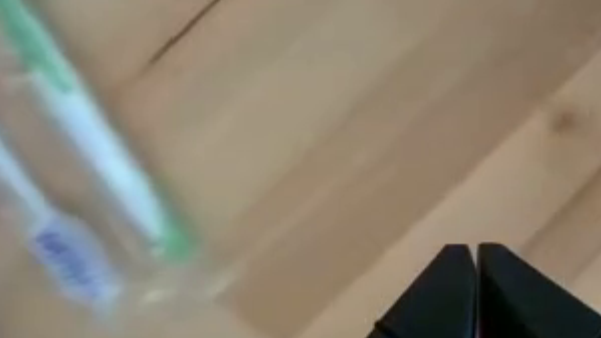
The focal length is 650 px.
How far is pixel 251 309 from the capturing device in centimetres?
22.6

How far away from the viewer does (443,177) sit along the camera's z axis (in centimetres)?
21.3

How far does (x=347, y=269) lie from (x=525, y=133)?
75 mm

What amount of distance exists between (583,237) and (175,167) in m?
0.140

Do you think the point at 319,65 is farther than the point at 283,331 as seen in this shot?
No

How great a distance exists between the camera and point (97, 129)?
0.211 metres

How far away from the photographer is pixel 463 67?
8.00 inches

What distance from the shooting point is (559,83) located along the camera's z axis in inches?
8.01

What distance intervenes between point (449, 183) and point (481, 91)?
32 mm

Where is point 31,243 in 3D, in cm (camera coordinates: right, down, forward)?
(-8.1, 2.3, 22.0)

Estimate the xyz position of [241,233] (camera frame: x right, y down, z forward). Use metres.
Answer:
(-0.018, 0.021, 0.219)

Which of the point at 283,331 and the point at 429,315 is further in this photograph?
the point at 283,331

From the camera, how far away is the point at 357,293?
0.224 meters

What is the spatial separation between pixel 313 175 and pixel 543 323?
0.475 ft

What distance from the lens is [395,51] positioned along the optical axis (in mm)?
203

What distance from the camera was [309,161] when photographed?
21.2 cm

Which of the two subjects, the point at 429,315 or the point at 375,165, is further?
the point at 375,165

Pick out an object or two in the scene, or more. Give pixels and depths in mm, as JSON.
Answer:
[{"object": "green-and-white toothbrush", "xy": [43, 65], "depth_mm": 206}]
